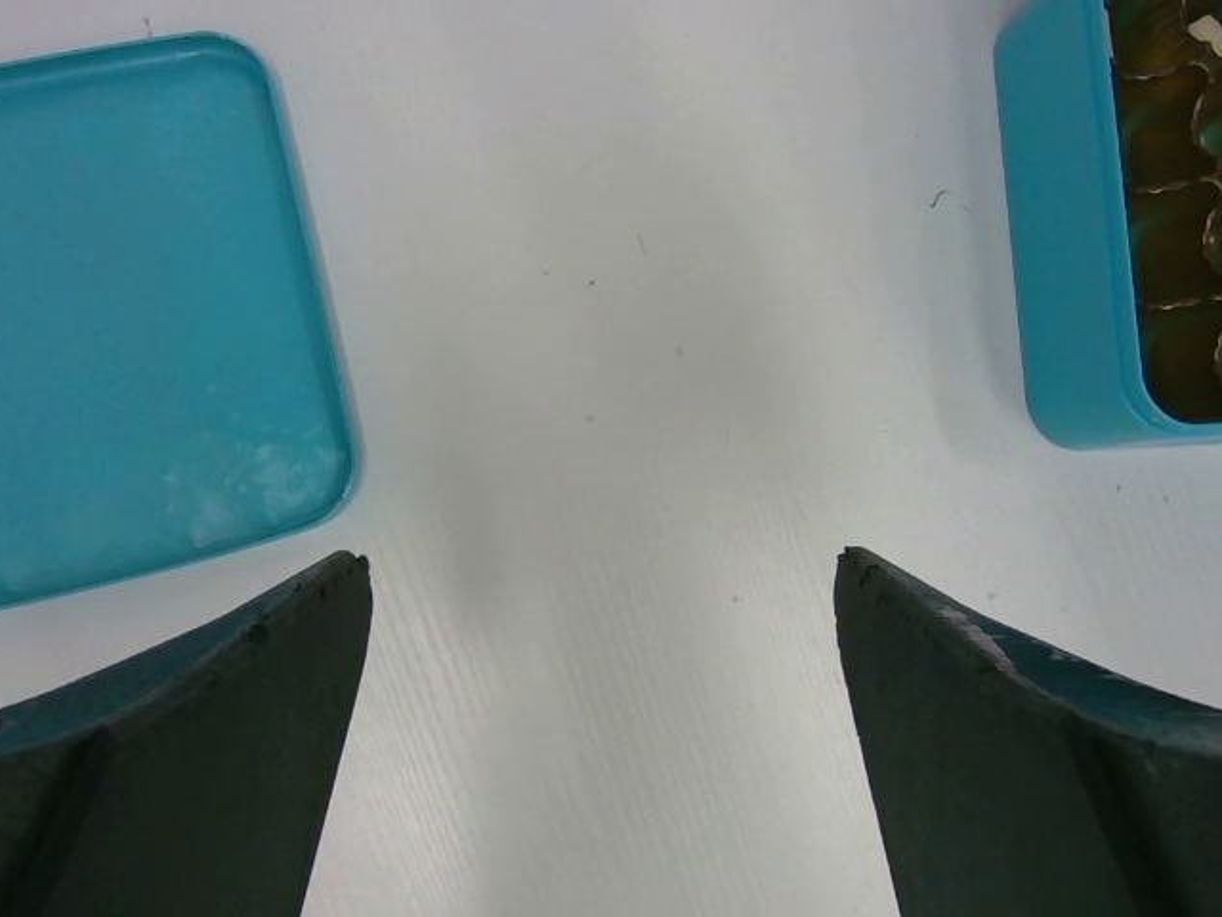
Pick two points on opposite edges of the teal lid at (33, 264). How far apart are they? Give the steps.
Real size ≈ 19.4 cm
Edge pixels: (1, 66), (87, 588)
Size in pixels = √((87 − 1)² + (588 − 66)²) = 529 px
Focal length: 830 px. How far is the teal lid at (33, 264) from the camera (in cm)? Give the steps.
Distance from the camera = focal length × real size ÷ size in pixels = 830 × 19.4 ÷ 529 = 30.4 cm
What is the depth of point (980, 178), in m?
0.331
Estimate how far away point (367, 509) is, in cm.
30.2
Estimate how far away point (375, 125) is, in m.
0.312
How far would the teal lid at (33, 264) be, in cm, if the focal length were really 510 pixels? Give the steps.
Distance from the camera = focal length × real size ÷ size in pixels = 510 × 19.4 ÷ 529 = 18.7 cm
